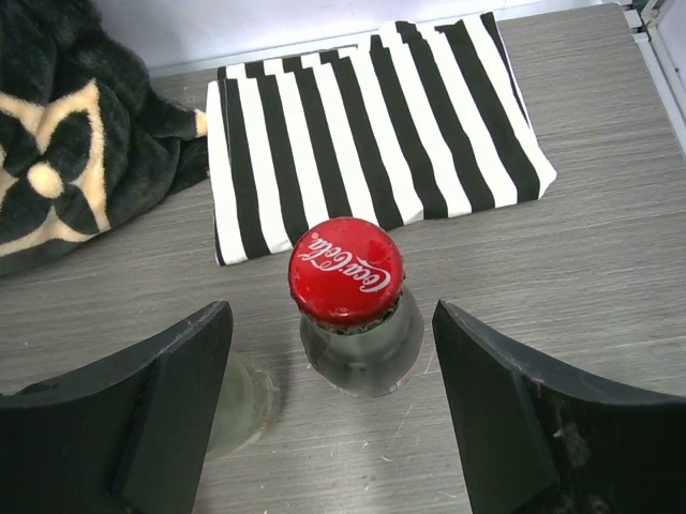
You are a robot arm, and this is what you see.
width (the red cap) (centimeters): 3
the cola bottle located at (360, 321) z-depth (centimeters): 9
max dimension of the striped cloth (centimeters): 28
